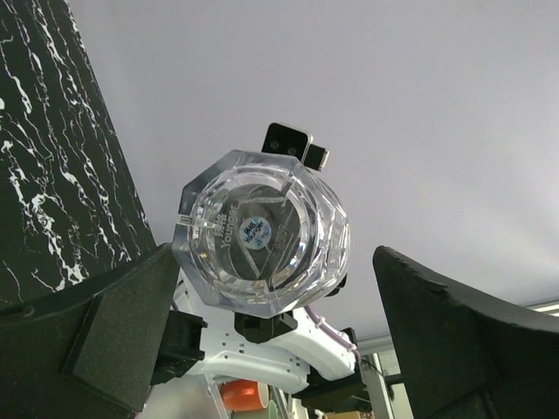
Of the two, the surface at (440,287) and the surface at (205,36), the one nearest the camera is the surface at (440,287).
Of the two, the surface at (447,183) and the surface at (265,324), the one nearest the camera is the surface at (265,324).
The distance separating the surface at (511,15) and the surface at (131,57) is roughly 74.6 cm.
Relative to the camera, the surface at (511,15) sits at a depth of 63.0 cm.
The distance from the camera to the surface at (131,57) is 70.2 cm.
Looking through the camera, the surface at (370,116) is about 69.0 cm away.
